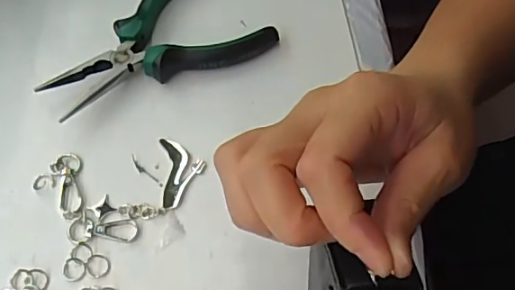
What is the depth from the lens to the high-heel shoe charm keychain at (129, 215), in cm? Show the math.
Edges: (59, 197), (206, 168)
Actual size across the line of sight ≈ 8.8 cm
Apparent size = √((206 - 59)² + (197 - 168)²) = 150 px
Focal length ≈ 520 px
Depth = focal length · actual size / apparent size = 520 · 8.8 / 150 = 30.5 cm
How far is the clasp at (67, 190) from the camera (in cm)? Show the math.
Edges: (63, 154), (77, 216)
Actual size across the line of sight ≈ 3.8 cm
Apparent size = √((77 - 63)² + (216 - 154)²) = 64 px
Depth = focal length · actual size / apparent size = 520 · 3.8 / 64 = 30.9 cm
